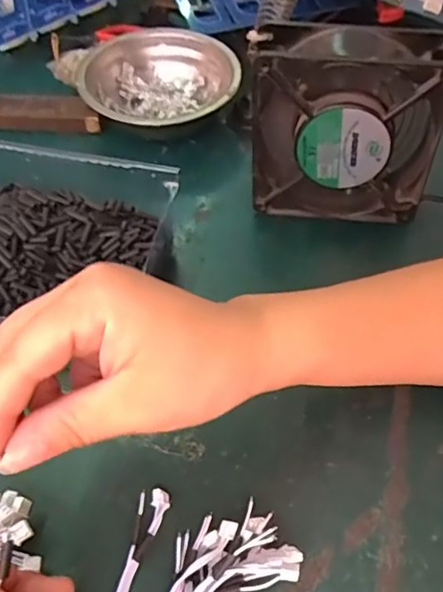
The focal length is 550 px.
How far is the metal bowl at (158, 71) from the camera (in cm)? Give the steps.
Opposite edges: (76, 79), (241, 79)
Real size ≈ 13.8 cm
Apparent size = 241 - 76 = 165 px
Depth = focal length * real size / apparent size = 550 * 13.8 / 165 = 46.0 cm
